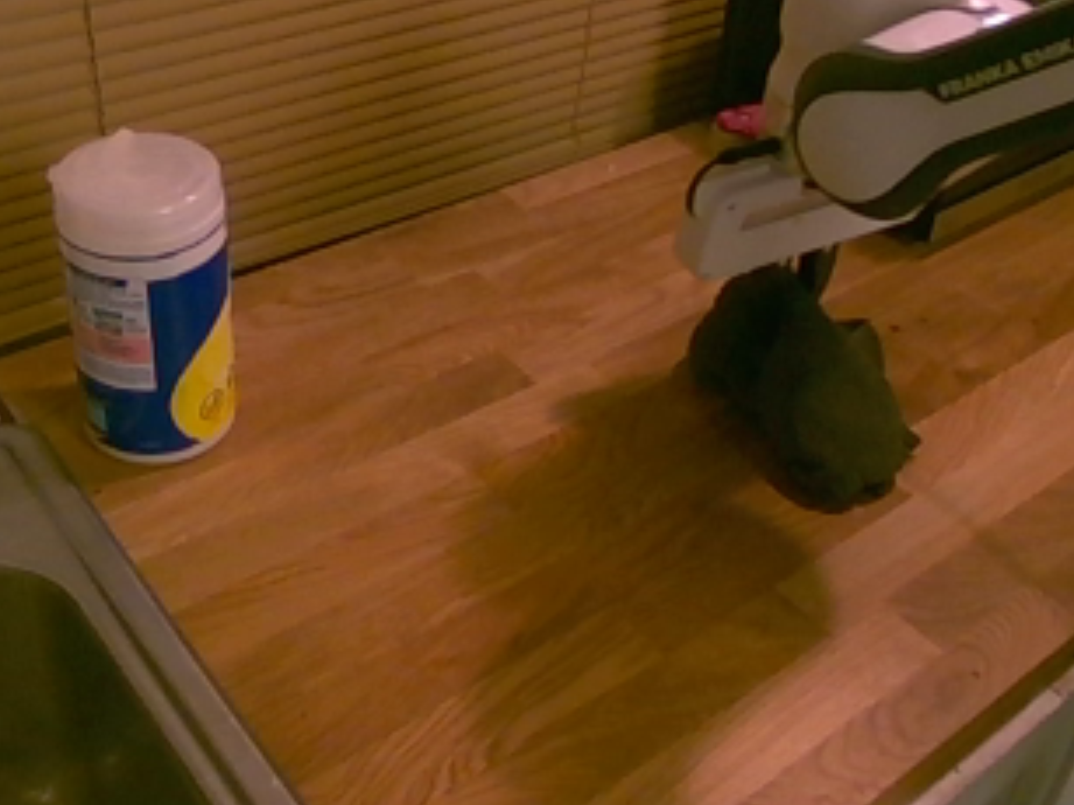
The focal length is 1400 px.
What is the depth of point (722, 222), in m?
0.903
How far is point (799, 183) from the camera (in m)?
0.916
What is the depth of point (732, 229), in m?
0.912
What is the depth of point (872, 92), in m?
0.730
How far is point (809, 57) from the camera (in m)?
0.852
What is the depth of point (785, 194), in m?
0.916
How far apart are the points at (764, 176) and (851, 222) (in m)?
0.099
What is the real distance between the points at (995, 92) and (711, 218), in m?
0.248
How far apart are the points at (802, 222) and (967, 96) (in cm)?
25.6
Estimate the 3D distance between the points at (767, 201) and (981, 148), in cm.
22.2
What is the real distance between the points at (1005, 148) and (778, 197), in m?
0.231
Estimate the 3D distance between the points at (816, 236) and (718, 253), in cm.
8.3
